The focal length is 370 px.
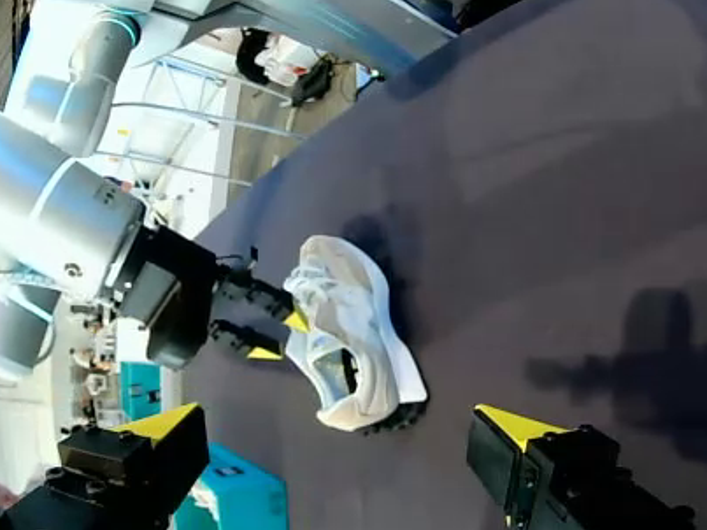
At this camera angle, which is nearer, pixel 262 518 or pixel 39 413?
pixel 262 518

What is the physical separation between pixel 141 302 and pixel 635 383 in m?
0.429

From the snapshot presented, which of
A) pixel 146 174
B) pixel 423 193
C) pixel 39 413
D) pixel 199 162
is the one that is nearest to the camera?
pixel 423 193

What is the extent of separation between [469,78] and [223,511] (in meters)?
0.765

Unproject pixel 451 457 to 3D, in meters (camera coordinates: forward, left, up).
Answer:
(0.371, -0.113, -0.217)

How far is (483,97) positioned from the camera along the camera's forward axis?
405 mm

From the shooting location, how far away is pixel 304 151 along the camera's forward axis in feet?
2.284

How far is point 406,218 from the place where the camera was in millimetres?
479

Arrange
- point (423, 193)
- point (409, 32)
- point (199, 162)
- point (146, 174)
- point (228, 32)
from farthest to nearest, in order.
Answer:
point (146, 174), point (199, 162), point (228, 32), point (409, 32), point (423, 193)

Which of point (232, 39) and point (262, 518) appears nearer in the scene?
point (262, 518)

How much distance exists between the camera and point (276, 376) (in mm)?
662

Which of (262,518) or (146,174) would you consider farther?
(146,174)

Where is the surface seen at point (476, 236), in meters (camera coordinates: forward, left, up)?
(0.397, -0.137, 0.032)

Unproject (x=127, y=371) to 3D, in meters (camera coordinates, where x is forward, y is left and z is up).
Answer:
(1.494, 1.084, -0.509)

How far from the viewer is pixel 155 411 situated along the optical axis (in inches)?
57.88

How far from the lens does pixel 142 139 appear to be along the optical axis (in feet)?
11.519

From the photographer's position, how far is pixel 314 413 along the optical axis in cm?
56.4

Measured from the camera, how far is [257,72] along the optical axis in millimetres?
2495

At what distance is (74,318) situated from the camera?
5496 millimetres

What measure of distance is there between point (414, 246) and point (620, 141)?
0.278 meters

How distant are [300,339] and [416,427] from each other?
178 mm

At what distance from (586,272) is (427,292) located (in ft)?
0.631

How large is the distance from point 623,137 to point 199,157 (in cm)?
381.0
